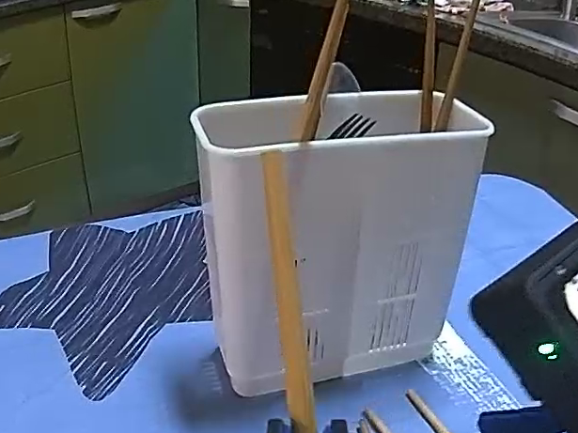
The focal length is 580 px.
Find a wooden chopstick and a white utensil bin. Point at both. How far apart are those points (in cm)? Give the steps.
Wooden chopstick: pixel (447, 104), depth ≈ 29.9 cm
White utensil bin: pixel (384, 201), depth ≈ 27.4 cm
Offset in the image plane ≈ 7.2 cm
Depth offset = 29.9 − 27.4 = 2.5 cm
Total distance = √(offset in the image plane² + depth offset²) = √(7.2² + 2.5²) = 7.6 cm
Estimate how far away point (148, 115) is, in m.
1.642
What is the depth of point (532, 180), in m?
0.908
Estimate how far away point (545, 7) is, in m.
1.191
